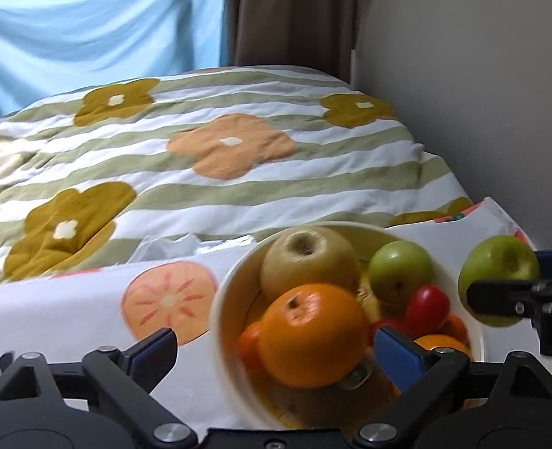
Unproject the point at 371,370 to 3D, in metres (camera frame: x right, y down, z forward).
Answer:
(0.057, 0.085, 0.187)

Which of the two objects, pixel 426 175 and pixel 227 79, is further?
pixel 227 79

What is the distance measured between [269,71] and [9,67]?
3.647 ft

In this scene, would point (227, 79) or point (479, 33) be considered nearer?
point (479, 33)

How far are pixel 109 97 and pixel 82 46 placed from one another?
461 millimetres

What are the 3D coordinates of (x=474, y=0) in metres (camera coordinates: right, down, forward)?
(0.521, -0.610, 0.675)

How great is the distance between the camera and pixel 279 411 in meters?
0.201

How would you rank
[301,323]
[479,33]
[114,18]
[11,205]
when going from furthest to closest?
[114,18], [479,33], [11,205], [301,323]

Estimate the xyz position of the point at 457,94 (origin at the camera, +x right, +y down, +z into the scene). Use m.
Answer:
(0.518, -0.382, 0.857)

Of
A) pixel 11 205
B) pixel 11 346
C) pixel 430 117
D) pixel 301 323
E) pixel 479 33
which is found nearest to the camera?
pixel 301 323

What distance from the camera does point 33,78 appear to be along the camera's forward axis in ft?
3.685

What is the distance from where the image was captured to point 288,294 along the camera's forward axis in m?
0.189

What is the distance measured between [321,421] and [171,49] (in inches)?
58.72

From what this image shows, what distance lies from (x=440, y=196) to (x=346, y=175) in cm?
20.2

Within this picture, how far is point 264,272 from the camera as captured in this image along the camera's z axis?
24.3 cm

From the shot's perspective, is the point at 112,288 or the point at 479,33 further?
the point at 479,33

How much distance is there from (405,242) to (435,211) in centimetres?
43.3

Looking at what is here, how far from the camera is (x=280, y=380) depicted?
178 millimetres

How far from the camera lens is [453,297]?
250 mm

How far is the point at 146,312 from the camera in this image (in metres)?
0.259

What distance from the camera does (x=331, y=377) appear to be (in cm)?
17.1

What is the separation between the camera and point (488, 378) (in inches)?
3.18

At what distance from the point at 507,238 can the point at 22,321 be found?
1.213 ft
